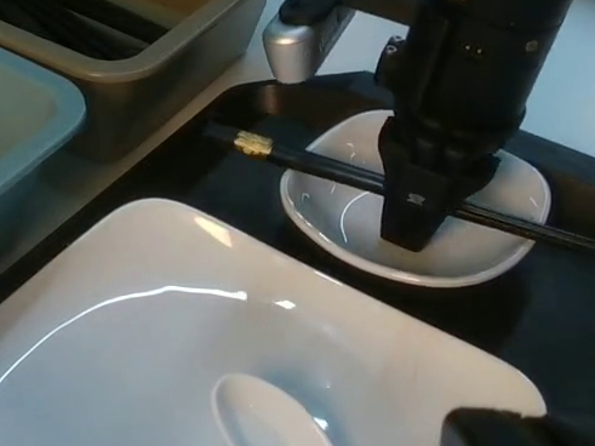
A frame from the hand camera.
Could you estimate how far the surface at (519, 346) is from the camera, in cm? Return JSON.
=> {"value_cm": 56.0}
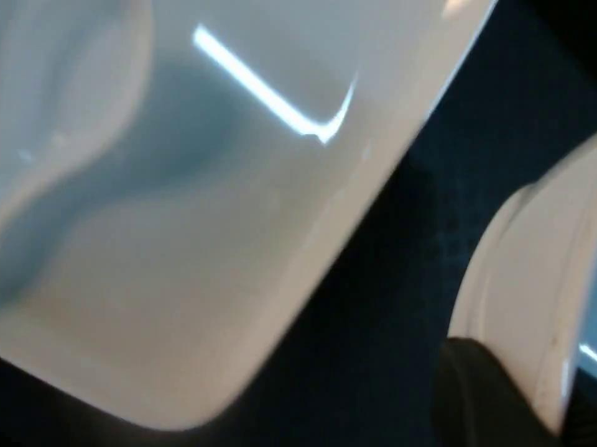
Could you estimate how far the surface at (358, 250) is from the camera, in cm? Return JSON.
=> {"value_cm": 24.1}
